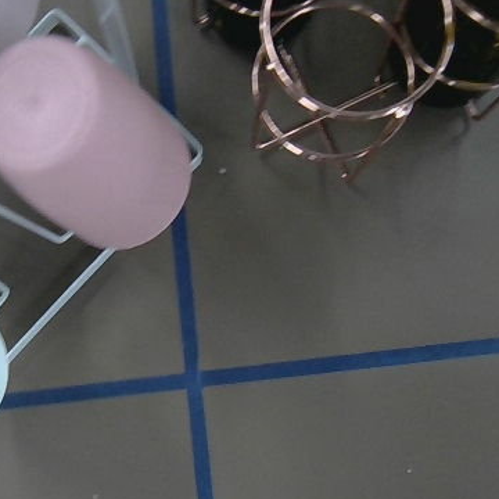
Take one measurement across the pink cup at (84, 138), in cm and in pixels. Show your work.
Real span: about 7.0 cm
Endpoints: (28, 203), (134, 82)
Span in the image = sqrt((134 - 28)^2 + (203 - 82)^2) = 161 px
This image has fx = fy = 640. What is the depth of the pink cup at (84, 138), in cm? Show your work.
Depth = focal length * real span / span in the image = 640 * 7.0 / 161 = 27.8 cm
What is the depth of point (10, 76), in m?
0.252
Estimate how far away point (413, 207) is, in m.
0.400
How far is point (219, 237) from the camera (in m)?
0.402
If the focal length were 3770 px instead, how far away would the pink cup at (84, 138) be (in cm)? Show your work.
Depth = focal length * real span / span in the image = 3770 * 7.0 / 161 = 163.9 cm
